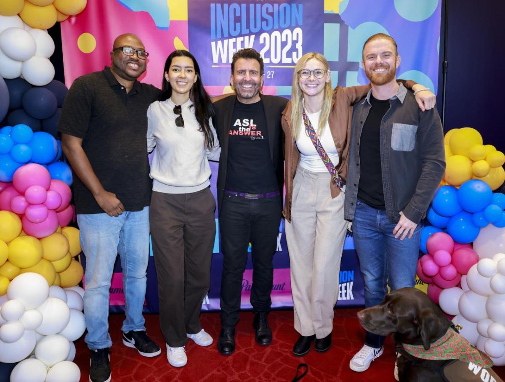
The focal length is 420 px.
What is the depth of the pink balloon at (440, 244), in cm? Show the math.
Opposite edges: (426, 244), (454, 244)
True size ≈ 19.3 cm
Apparent size = 454 − 426 = 28 px
Depth = focal length × true size ÷ apparent size = 420 × 19.3 ÷ 28 = 289.5 cm
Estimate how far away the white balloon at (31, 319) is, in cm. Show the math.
Opposite edges: (19, 319), (42, 319)
True size ≈ 12.6 cm
Apparent size = 42 − 19 = 23 px
Depth = focal length × true size ÷ apparent size = 420 × 12.6 ÷ 23 = 230.1 cm
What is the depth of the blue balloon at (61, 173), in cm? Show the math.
Opposite edges: (48, 170), (71, 170)
True size ≈ 15.7 cm
Apparent size = 71 − 48 = 23 px
Depth = focal length × true size ÷ apparent size = 420 × 15.7 ÷ 23 = 286.7 cm
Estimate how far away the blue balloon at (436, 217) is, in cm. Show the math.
Opposite edges: (427, 214), (447, 225)
True size ≈ 16.5 cm
Apparent size = √((447 − 427)² + (225 − 214)²) = 23 px
Depth = focal length × true size ÷ apparent size = 420 × 16.5 ÷ 23 = 301.3 cm
